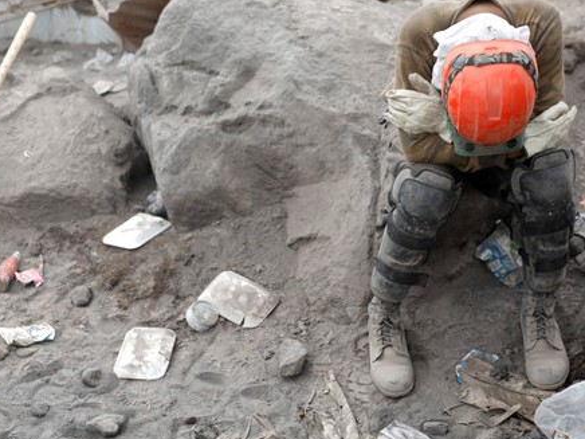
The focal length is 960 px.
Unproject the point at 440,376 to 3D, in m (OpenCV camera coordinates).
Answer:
(0.58, 0.62, 3.79)

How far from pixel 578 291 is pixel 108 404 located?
1956 mm

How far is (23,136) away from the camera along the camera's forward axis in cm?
518

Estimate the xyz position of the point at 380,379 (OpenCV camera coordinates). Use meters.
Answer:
(0.34, 0.62, 3.71)

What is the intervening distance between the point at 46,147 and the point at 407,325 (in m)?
2.27

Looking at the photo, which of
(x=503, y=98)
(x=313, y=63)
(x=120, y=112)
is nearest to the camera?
(x=503, y=98)

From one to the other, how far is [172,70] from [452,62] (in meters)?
2.03

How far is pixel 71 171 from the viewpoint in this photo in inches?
196

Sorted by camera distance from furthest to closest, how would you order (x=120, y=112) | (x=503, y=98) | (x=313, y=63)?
(x=120, y=112), (x=313, y=63), (x=503, y=98)

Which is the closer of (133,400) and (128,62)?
(133,400)

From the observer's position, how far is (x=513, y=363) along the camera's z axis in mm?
3808

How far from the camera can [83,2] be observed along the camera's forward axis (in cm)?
722

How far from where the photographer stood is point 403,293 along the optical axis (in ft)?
12.3

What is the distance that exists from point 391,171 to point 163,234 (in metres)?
1.35

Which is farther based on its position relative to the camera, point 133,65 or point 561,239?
point 133,65

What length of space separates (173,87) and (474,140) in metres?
2.06

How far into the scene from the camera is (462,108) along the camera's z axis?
10.4 feet

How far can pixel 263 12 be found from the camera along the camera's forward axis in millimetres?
4840

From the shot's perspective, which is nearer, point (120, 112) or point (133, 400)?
point (133, 400)

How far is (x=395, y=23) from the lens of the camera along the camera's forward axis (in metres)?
5.00

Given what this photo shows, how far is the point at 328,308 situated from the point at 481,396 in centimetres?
76

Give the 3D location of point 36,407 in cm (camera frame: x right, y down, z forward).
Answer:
(-100, 74, 371)

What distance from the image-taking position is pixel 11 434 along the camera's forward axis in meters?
3.58
